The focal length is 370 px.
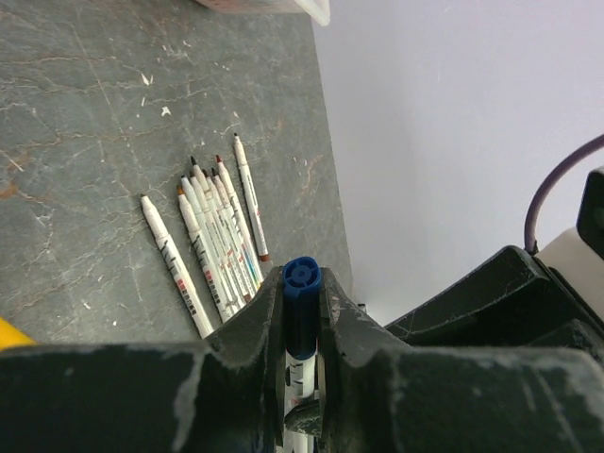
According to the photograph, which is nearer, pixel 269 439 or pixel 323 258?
pixel 269 439

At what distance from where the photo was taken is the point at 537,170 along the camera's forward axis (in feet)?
2.185

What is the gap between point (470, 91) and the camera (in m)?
0.679

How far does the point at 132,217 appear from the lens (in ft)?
0.750

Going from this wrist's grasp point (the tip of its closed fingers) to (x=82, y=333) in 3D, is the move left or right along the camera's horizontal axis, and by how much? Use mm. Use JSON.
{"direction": "left", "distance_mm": 113}

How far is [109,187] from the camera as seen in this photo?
214 mm

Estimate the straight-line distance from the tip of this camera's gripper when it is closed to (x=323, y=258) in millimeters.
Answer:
442

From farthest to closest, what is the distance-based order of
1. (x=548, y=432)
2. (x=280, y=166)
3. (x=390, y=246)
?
(x=390, y=246), (x=280, y=166), (x=548, y=432)

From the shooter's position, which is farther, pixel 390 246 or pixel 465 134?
pixel 390 246

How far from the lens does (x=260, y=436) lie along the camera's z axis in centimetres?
6.7

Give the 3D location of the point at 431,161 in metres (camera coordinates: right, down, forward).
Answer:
(0.243, -0.126, 0.722)

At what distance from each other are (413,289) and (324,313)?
2.374 feet

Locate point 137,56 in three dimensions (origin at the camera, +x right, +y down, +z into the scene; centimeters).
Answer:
(-11.7, -11.6, 25.0)

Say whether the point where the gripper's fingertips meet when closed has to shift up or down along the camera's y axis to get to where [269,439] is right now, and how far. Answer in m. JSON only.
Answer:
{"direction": "down", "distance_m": 0.025}

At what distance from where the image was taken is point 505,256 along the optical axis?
6.51 inches

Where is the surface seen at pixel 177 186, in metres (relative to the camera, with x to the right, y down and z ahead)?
(-0.094, -0.029, 0.266)

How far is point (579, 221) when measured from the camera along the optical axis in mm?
162

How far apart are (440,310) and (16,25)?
241 mm

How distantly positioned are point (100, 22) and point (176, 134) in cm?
8.4

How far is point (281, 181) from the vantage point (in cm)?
46.7

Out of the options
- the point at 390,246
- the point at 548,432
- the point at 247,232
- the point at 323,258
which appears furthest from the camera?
the point at 390,246

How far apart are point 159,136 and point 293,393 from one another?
202 millimetres

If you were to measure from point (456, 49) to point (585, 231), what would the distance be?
63.0cm

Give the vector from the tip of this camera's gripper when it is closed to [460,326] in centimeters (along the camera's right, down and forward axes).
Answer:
(6.8, 2.4, 0.9)

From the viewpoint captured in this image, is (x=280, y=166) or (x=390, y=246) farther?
(x=390, y=246)

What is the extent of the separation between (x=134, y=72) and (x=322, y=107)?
0.498 metres

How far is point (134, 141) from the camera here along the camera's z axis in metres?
0.238
